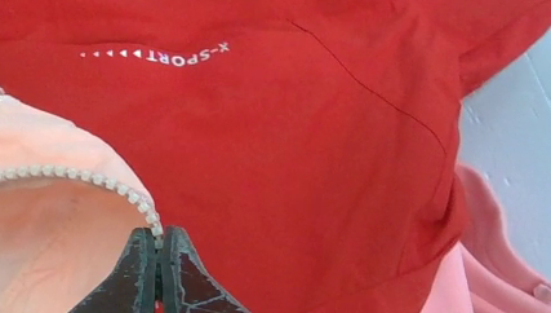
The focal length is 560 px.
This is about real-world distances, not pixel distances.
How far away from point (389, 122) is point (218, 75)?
0.103m

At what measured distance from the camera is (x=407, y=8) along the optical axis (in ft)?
1.264

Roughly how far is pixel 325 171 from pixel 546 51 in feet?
0.666

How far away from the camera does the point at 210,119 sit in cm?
32.7

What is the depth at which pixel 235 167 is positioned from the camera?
1.035ft

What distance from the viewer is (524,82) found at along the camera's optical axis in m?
0.442

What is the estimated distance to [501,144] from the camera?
1.529ft

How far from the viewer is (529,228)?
1.567 ft

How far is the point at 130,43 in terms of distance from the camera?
0.344 metres

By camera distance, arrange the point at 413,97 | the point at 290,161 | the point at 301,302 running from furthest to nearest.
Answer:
the point at 413,97, the point at 290,161, the point at 301,302

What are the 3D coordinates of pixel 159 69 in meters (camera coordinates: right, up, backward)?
(-0.072, 0.054, -0.341)

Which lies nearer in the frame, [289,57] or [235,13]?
[289,57]

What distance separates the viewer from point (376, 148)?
33.2 cm

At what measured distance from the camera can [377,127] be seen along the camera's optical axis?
13.38 inches

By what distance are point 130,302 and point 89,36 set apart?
28.6cm

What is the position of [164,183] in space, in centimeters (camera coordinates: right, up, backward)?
(-6.1, -1.4, -30.0)

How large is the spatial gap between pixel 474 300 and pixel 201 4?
27.6cm

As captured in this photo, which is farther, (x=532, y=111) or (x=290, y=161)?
(x=532, y=111)

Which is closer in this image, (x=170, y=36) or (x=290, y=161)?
(x=290, y=161)

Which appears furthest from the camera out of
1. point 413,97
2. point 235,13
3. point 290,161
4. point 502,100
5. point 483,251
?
point 502,100

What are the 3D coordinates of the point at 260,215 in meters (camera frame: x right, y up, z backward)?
(-0.009, -0.032, -0.306)

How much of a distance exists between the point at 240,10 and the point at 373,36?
0.289 ft

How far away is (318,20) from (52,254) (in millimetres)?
261
